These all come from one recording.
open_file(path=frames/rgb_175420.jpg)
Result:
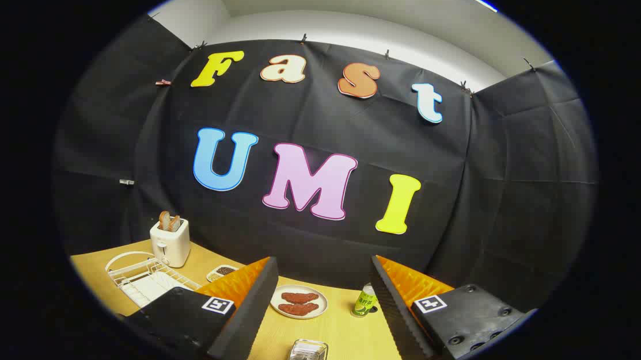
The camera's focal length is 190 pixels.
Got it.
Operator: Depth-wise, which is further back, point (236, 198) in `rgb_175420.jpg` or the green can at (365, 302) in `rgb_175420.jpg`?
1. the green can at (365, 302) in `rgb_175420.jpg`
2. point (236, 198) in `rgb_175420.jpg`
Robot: 2
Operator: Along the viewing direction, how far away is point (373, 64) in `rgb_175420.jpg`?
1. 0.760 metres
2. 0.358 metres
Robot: 1
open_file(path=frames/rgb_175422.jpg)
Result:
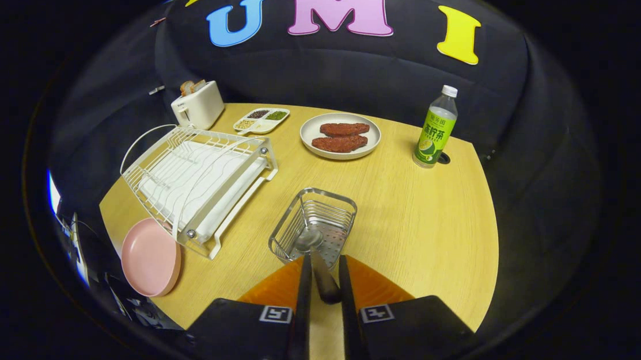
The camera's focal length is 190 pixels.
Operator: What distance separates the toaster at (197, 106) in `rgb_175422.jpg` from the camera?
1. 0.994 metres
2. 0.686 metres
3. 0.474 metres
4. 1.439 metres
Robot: 3
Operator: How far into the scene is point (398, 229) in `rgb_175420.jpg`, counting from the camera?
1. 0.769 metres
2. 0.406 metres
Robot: 1
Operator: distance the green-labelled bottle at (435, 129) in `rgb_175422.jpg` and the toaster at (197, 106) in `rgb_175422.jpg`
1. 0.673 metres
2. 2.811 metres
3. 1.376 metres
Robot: 1
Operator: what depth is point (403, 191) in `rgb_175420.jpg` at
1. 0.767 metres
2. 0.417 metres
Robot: 1
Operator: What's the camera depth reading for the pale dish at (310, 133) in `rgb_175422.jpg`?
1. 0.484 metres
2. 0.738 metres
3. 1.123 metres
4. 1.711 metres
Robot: 1
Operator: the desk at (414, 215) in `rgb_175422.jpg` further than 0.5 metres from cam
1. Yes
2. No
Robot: 2
